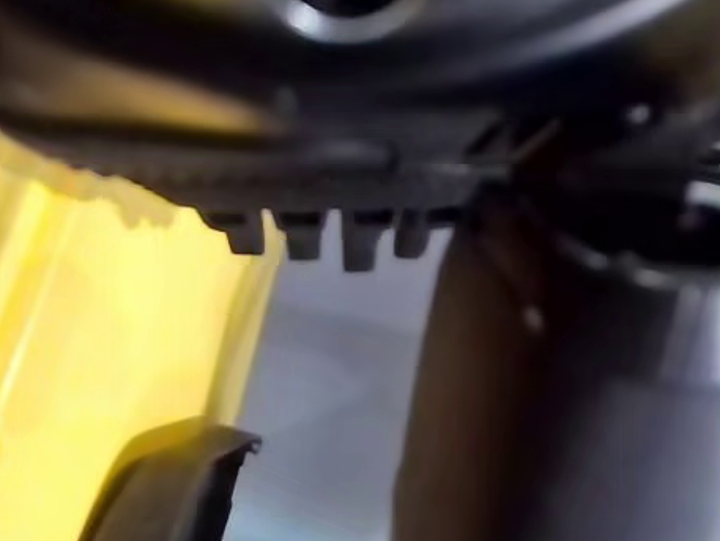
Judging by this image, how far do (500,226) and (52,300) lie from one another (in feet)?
0.48

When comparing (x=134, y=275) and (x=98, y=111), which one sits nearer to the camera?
(x=98, y=111)

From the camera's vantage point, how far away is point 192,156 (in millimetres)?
53

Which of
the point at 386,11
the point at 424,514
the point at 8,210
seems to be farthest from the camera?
the point at 8,210

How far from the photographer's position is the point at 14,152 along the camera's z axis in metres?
0.13

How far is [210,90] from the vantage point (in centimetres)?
4.5

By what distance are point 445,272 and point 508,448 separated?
2.4 cm

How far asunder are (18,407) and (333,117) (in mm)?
152

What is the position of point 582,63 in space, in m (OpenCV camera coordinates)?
(0.020, -0.019, 0.047)

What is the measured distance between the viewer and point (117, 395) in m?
0.20

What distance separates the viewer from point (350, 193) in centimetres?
6.5

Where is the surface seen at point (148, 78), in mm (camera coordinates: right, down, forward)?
(-20, -18, 44)

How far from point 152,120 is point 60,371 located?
14.4 centimetres

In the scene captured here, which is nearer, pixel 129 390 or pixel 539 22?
pixel 539 22

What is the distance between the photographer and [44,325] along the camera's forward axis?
5.63 inches

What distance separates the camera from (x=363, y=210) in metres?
0.07

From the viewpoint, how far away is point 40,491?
0.16 m

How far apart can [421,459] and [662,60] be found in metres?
0.05

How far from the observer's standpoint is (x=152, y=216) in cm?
20.2

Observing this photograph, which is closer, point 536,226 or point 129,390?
point 536,226

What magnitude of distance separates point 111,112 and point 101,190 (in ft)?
0.43

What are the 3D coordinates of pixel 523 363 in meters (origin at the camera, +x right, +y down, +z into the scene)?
(0.018, 0.010, 0.052)

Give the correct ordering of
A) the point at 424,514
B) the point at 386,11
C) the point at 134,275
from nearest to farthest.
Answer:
the point at 386,11
the point at 424,514
the point at 134,275
